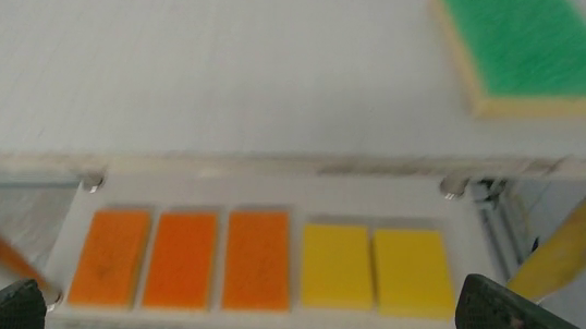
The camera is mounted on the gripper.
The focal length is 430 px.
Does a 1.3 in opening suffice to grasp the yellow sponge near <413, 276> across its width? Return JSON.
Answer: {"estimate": false}
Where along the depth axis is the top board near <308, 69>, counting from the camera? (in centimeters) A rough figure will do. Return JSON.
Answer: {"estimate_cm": 25}
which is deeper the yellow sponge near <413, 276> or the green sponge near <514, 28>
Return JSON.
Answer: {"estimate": "yellow sponge"}
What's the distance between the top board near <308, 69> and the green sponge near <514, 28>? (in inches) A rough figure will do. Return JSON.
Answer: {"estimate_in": 4}
